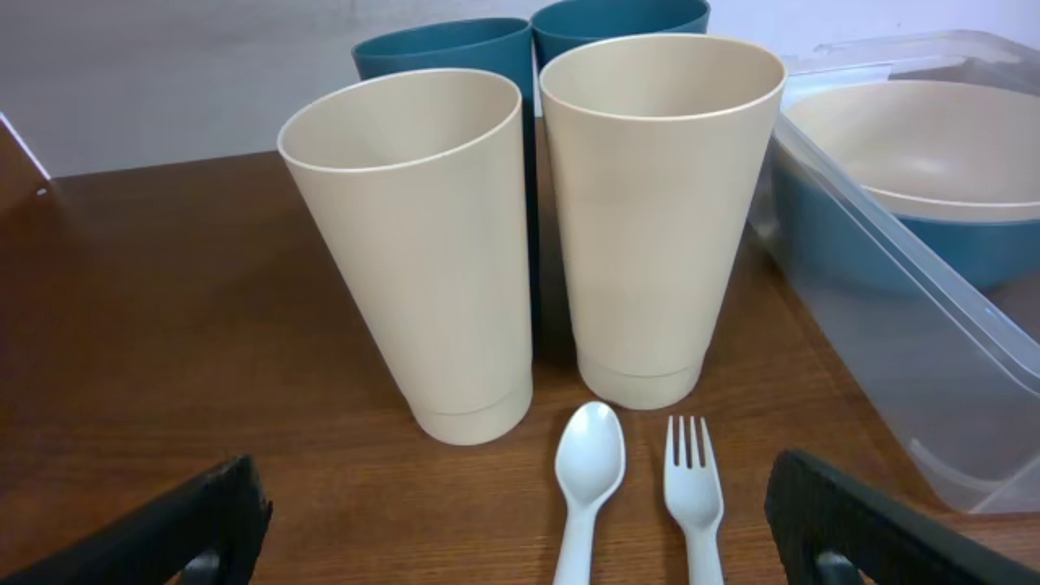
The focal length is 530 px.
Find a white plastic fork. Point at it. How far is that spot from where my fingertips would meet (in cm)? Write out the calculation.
Where the fingertips would meet: at (516, 480), depth ~ 9.5 cm
White plastic fork: at (691, 476), depth ~ 24.6 cm
Ahead = object depth - fingertip depth = 24.6 - 9.5 = 15.1 cm
Right of the fingertips ~ 8.0 cm
Down from the fingertips ~ 5.2 cm
Total distance = sqrt(ahead**2 + right**2 + down**2) = sqrt(15.1**2 + 8.0**2 + 5.2**2) = 17.9 cm
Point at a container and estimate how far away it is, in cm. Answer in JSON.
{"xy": [933, 340], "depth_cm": 20.7}
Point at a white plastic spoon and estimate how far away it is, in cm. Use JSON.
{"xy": [590, 454], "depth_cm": 25.7}
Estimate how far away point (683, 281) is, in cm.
22.0
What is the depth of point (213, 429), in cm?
30.5
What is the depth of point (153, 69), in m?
0.555
